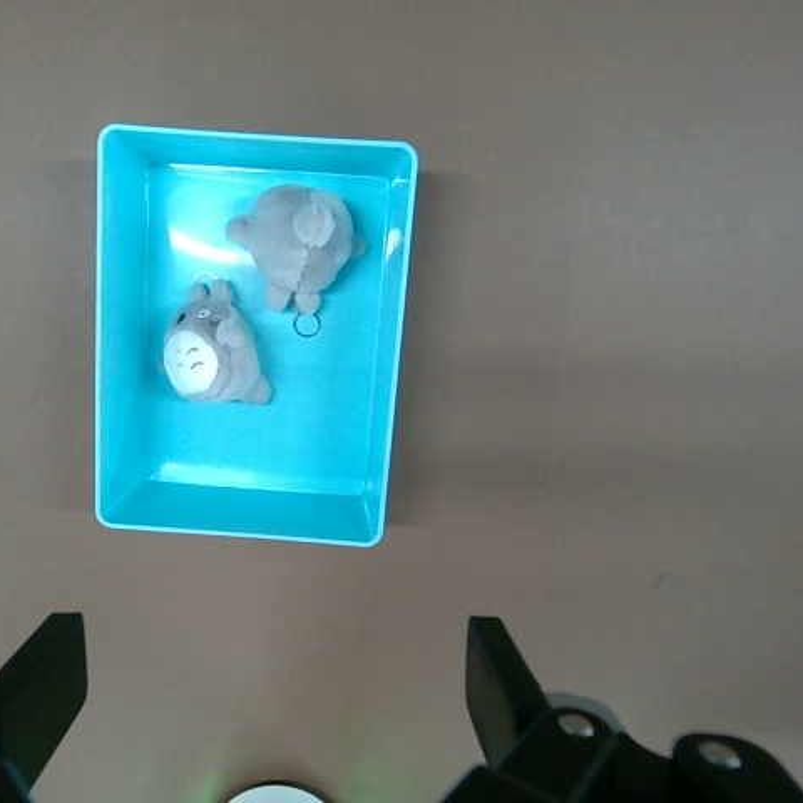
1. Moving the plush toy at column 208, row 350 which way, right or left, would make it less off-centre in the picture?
Right.
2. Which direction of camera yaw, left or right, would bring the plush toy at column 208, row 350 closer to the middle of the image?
Left.
